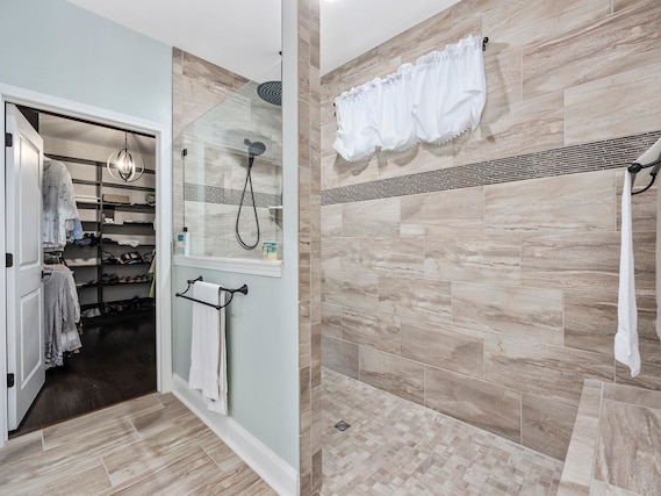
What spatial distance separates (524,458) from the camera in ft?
5.25

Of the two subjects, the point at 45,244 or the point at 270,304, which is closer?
the point at 270,304

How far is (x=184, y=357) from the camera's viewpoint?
2.43m

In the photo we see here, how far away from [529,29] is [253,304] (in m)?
2.11

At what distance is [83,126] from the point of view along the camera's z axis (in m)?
4.24

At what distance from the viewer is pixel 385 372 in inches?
93.7

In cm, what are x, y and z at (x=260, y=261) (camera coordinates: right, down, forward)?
(-35, 7, 161)

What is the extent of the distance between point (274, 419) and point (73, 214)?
308cm

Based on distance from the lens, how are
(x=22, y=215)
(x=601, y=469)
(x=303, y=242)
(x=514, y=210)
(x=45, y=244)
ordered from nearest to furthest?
1. (x=601, y=469)
2. (x=303, y=242)
3. (x=514, y=210)
4. (x=22, y=215)
5. (x=45, y=244)

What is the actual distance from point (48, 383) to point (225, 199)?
2141 mm

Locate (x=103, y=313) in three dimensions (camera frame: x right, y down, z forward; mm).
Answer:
(-3526, 1018, 5057)

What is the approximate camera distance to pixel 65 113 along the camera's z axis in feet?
7.01

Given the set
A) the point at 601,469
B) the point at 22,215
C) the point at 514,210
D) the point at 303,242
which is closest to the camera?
the point at 601,469

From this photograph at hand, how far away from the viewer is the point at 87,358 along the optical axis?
3240 mm

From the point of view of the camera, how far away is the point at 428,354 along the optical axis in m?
2.11

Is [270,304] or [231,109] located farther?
[231,109]

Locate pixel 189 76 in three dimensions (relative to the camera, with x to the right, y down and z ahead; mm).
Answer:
(-1159, -1427, 2647)

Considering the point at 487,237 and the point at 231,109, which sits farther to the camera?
the point at 231,109

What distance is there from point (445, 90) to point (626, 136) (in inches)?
38.8

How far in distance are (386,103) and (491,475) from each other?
236 cm

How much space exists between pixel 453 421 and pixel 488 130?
71.8 inches

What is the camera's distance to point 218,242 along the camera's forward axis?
2202 mm

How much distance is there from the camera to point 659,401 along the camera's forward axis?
119 centimetres
